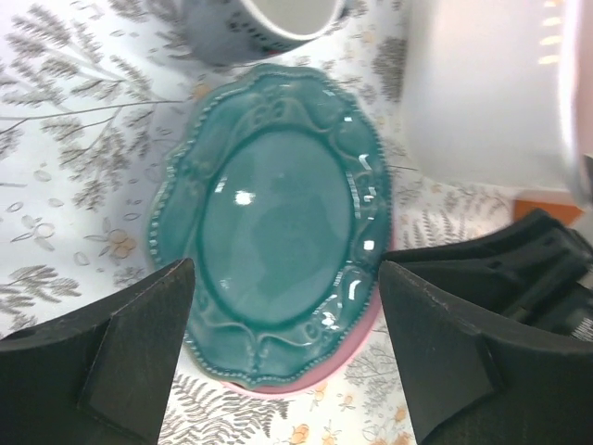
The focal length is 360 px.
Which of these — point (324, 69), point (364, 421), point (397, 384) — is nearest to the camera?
point (324, 69)

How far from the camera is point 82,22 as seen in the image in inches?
7.75

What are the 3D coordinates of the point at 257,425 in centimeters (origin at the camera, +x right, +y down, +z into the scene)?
(-2.5, 15.7, 28.5)

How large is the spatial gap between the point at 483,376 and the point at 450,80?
0.900 ft

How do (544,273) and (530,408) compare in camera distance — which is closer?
(530,408)

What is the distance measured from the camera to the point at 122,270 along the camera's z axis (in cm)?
21.9

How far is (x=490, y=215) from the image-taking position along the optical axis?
18.18 inches

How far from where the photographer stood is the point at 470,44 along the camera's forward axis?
26.9 centimetres

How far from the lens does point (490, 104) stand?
0.256 metres

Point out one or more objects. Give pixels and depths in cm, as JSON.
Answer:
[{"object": "pink plate", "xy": [306, 384], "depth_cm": 25.6}]

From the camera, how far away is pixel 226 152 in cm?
20.2

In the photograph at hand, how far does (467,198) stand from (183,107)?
1.128 feet

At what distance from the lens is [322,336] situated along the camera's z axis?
27.2cm

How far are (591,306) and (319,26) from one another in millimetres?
231

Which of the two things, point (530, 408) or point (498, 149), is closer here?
point (530, 408)

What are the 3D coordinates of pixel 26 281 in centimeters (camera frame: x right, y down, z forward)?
(-14.1, 3.0, 19.2)

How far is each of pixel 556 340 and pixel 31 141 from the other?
0.760 feet

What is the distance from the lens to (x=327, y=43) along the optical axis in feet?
0.959
